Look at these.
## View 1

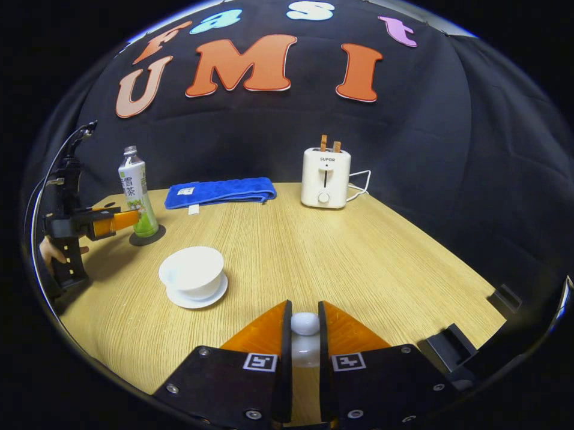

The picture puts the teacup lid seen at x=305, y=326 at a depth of 0.106 m.
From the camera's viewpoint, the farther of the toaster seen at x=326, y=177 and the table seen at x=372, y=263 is the toaster.
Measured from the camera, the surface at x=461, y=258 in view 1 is 0.532 m away.
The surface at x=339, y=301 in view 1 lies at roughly 0.212 m from the camera.
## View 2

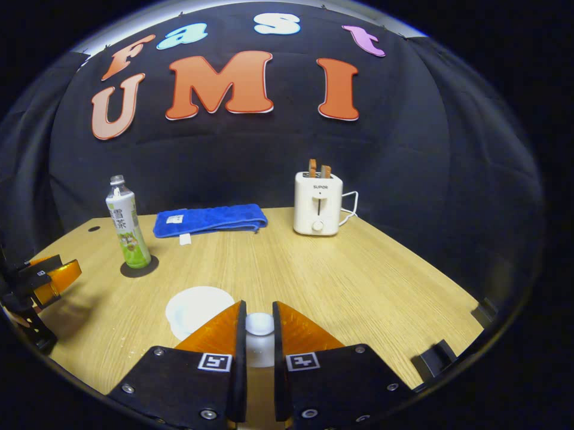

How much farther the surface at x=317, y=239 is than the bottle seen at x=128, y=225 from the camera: 0.225 m.
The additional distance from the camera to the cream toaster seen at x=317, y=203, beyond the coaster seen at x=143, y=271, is 0.195 m.
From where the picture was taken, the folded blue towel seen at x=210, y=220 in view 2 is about 0.549 m away.
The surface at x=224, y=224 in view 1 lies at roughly 0.429 m from the camera.
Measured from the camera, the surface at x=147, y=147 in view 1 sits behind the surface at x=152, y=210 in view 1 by 0.202 m.
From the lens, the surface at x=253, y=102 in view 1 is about 0.548 m away.
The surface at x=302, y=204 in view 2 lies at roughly 0.506 m from the camera.
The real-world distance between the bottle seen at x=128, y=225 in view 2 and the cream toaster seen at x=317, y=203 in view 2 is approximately 0.444 m.
